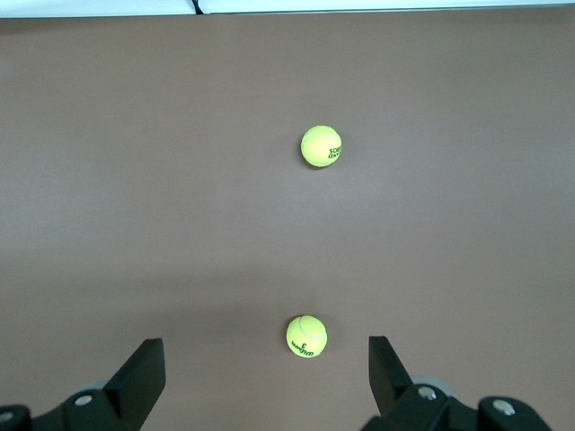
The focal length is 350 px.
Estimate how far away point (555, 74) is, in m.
0.624
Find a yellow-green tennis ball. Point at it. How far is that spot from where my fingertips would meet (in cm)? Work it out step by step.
Where the fingertips would meet: pixel (266, 343), depth: about 16.4 cm
Yellow-green tennis ball: pixel (306, 336), depth: about 54.8 cm
Forward = object depth - fingertip depth = 54.8 - 16.4 = 38.4 cm
Right of the fingertips: about 3.8 cm
Down from the fingertips: about 12.9 cm
Straight-line distance = sqrt(forward^2 + right^2 + down^2) = sqrt(38.4^2 + 3.8^2 + 12.9^2) = 40.7 cm
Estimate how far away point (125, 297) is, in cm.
60.6
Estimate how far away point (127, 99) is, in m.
0.610
